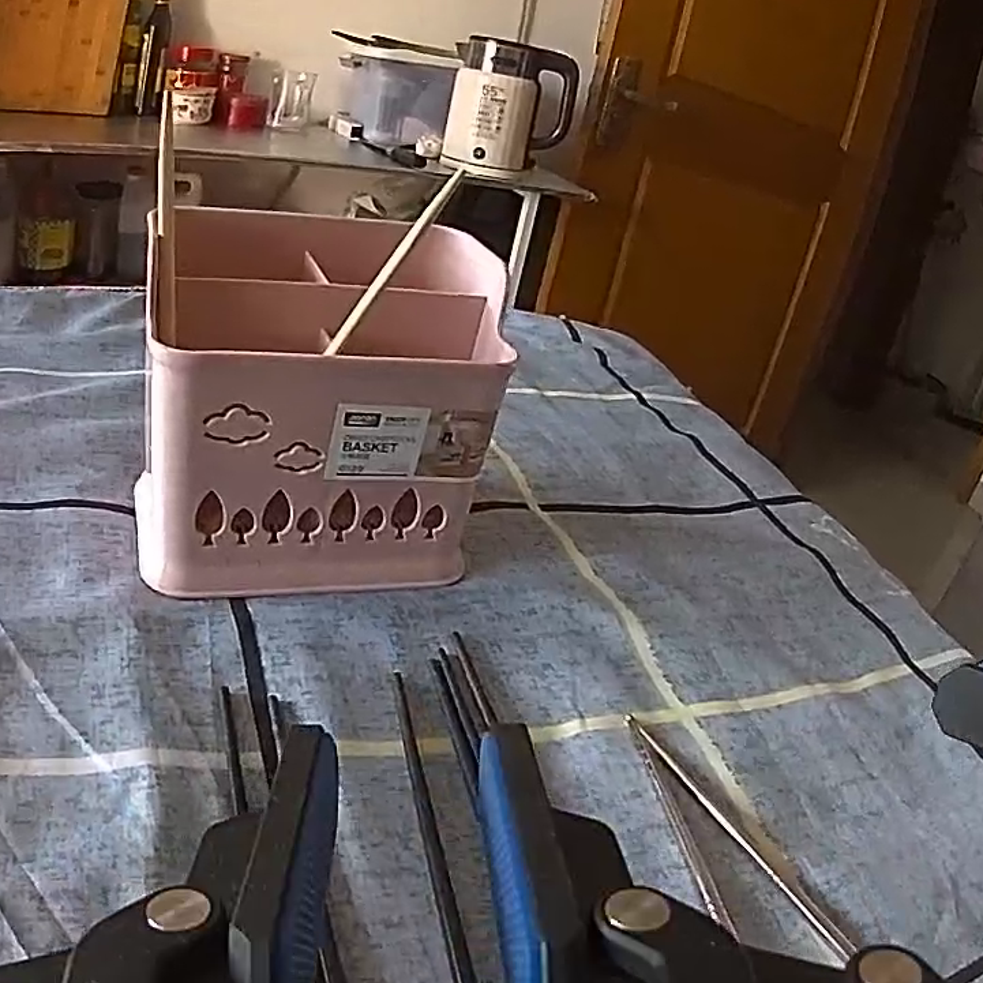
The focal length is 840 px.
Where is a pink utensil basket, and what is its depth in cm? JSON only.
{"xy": [311, 466], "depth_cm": 33.5}
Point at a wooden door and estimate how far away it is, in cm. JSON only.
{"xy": [754, 126], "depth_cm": 148.4}
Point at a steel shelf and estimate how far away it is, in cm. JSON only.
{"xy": [222, 146], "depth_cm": 124.2}
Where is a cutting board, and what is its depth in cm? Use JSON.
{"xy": [59, 10], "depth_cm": 125.4}
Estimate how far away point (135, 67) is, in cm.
137.8
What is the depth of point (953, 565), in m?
2.14
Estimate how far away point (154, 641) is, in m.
0.31
